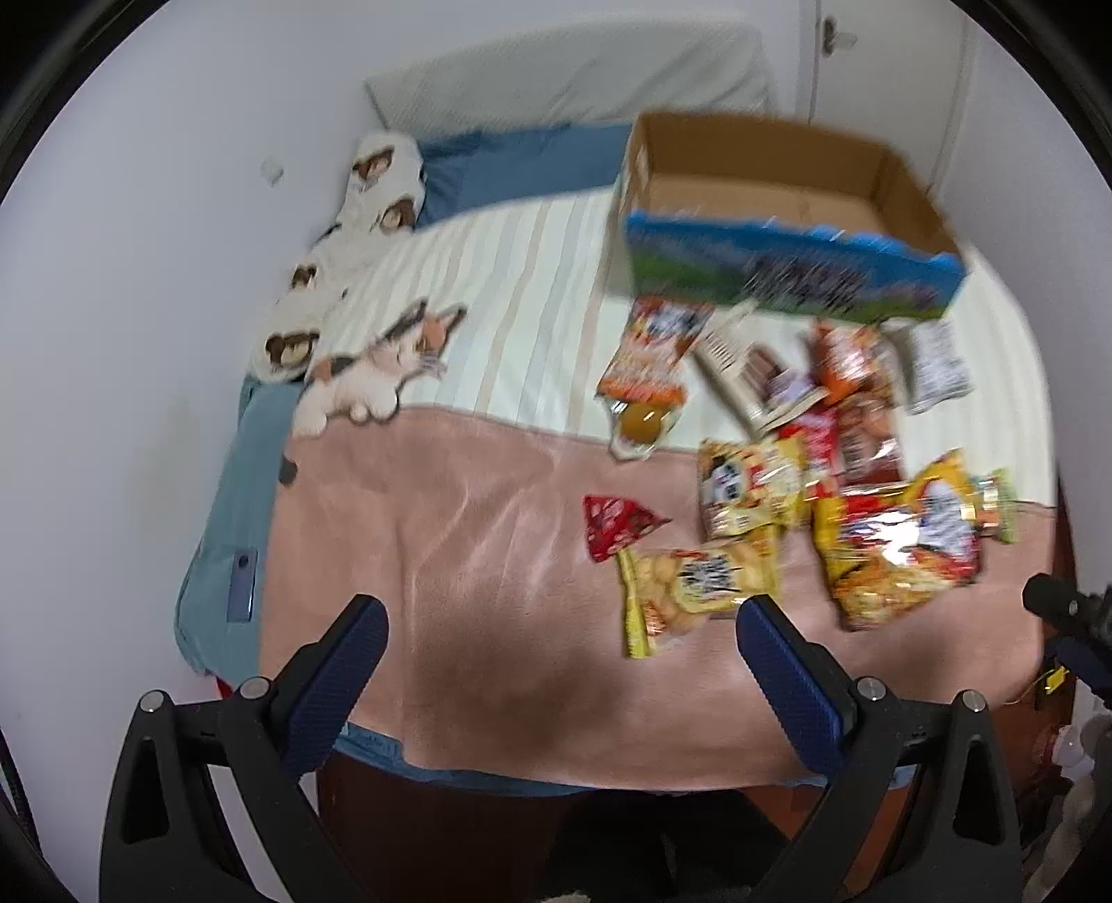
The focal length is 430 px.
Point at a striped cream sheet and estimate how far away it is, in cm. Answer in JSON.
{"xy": [513, 291], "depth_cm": 39.9}
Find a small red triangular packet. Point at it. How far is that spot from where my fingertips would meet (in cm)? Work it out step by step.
Where the fingertips would meet: at (558, 582), depth ≈ 13.1 cm
Small red triangular packet: at (616, 524), depth ≈ 31.1 cm
Ahead = object depth − fingertip depth = 31.1 − 13.1 = 18.0 cm
Right of the fingertips ≈ 4.2 cm
Down from the fingertips ≈ 0.4 cm
Total distance = √(ahead² + right² + down²) = √(18.0² + 4.2² + 0.4²) = 18.5 cm
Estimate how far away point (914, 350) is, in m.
0.26
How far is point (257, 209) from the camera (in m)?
0.82
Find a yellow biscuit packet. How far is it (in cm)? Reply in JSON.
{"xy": [694, 590], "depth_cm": 28.2}
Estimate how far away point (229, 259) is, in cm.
76.9
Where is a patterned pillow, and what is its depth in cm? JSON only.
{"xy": [368, 208], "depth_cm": 102.0}
